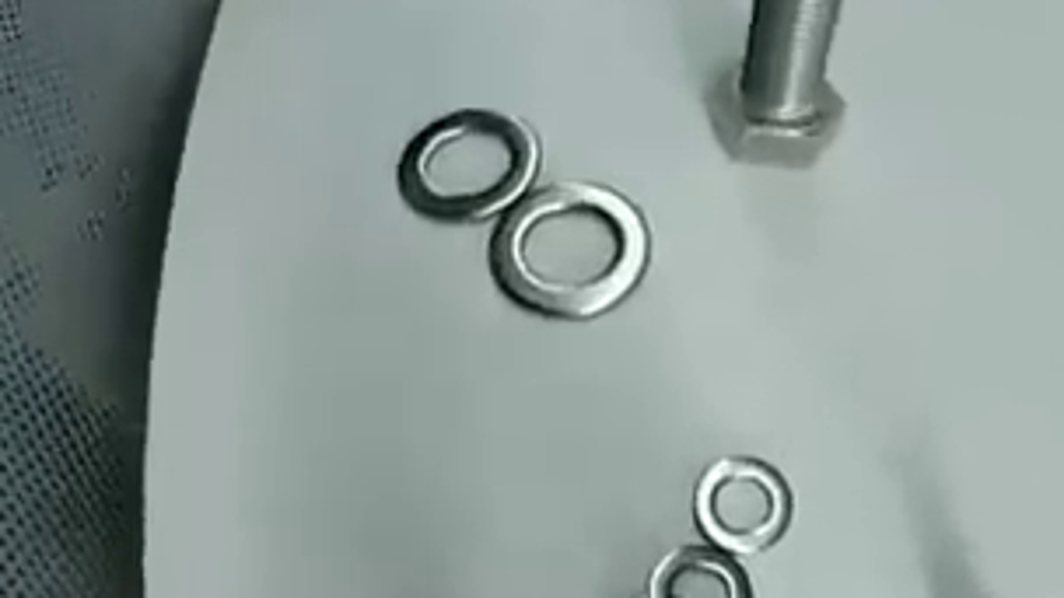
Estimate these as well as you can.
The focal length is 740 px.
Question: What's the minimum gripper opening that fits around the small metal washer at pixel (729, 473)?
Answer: 2.0 centimeters, roughly.

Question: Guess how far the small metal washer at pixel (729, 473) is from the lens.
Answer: It's about 14.5 centimeters away.

